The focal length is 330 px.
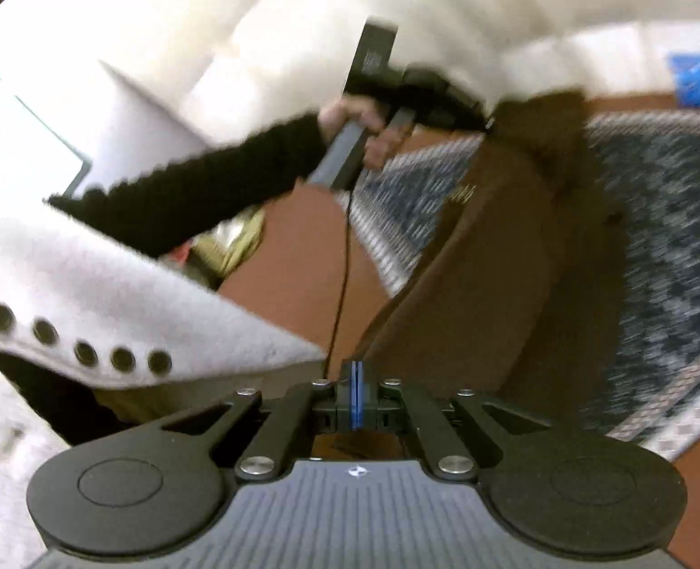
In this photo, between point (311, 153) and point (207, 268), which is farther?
point (207, 268)

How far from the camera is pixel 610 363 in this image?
207 mm

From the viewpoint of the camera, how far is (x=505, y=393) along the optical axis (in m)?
0.264

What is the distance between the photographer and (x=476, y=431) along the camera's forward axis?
6.7cm

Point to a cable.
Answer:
(346,273)

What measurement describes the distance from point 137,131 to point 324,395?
1225 millimetres

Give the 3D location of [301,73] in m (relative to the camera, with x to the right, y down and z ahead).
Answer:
(-0.116, -0.500, 0.671)

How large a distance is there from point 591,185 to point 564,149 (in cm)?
7.8

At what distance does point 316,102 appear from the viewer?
74.9cm

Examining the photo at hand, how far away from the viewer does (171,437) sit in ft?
0.190

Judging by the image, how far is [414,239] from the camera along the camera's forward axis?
479mm

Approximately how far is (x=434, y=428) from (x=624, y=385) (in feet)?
0.777

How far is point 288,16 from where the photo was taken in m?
0.521

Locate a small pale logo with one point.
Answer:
(466,192)

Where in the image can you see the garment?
(506,273)

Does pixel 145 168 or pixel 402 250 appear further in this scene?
pixel 145 168

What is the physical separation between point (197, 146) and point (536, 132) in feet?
3.495

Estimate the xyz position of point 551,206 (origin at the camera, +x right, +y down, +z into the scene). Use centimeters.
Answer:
(22.9, -8.8, 32.1)

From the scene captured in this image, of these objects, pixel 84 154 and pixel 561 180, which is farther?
pixel 84 154

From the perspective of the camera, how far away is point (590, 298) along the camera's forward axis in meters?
0.250
